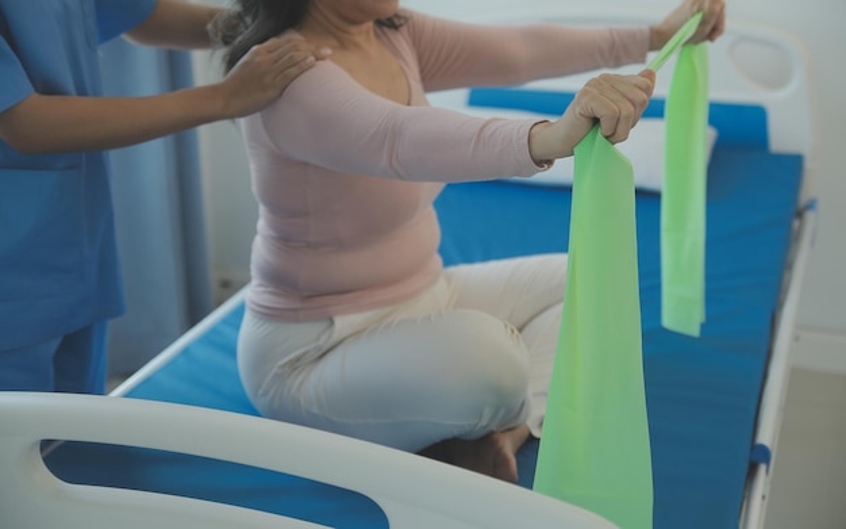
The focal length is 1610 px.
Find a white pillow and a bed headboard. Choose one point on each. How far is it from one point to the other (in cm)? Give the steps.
White pillow: at (630, 148), depth ≈ 359.6 cm
Bed headboard: at (735, 81), depth ≈ 383.4 cm
Gap across the image ≈ 33.2 cm
Depth gap = 383.4 - 359.6 = 23.8 cm
Straight-line distance = sqrt(gap across the image^2 + depth gap^2) = sqrt(33.2^2 + 23.8^2) = 40.8 cm
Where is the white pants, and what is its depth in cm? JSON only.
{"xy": [416, 357], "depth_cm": 247.9}
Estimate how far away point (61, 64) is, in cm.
246.3
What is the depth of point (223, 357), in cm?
293.6
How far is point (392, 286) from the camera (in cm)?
266.8
